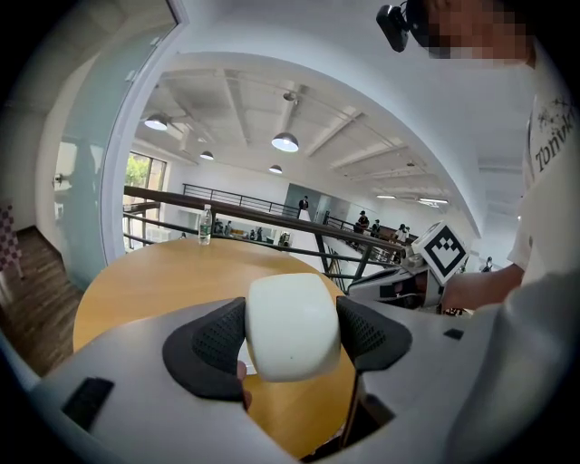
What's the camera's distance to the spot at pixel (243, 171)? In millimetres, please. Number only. 6227
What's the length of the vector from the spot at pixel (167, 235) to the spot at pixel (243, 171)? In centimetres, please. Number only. 443.9
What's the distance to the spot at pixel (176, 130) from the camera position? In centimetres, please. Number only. 280.6
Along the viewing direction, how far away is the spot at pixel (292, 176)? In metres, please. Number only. 6.474
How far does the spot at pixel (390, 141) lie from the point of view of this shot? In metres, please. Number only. 2.768
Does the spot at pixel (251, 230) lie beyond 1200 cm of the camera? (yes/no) no
